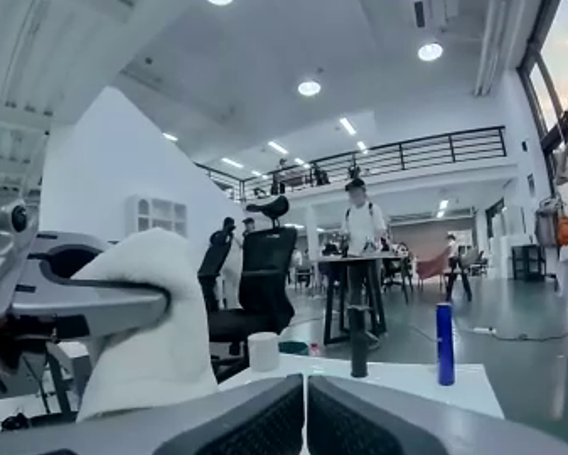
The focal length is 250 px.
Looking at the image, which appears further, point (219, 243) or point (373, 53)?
point (373, 53)

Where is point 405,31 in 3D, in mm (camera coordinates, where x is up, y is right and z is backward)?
(4430, 2577, -4576)

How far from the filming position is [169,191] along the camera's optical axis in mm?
4546

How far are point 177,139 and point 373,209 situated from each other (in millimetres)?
8730

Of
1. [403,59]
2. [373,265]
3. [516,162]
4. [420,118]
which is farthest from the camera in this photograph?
[420,118]

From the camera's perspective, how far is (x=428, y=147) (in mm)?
6007

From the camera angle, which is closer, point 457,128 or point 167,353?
point 167,353

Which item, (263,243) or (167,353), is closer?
(167,353)

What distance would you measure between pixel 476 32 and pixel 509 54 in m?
0.896

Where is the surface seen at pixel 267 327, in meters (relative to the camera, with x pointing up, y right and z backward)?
(-0.606, -0.108, -1.474)

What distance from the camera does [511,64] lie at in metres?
3.875

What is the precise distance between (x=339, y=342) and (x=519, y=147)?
19.162 ft

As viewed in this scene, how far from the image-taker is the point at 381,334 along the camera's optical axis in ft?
7.776

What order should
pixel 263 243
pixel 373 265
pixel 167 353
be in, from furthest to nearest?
pixel 373 265
pixel 263 243
pixel 167 353

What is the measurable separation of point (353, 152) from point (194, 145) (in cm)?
589.4

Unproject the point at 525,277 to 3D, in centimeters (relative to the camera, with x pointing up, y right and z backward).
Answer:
(-98.7, 515.3, -405.7)

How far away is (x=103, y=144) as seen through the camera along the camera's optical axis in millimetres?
3471

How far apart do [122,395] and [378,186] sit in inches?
273.80

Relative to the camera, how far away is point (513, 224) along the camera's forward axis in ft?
15.269

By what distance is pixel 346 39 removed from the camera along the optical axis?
515.8 centimetres

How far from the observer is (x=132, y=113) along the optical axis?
13.108ft

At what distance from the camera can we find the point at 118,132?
3739 millimetres

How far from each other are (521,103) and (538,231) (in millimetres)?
2869
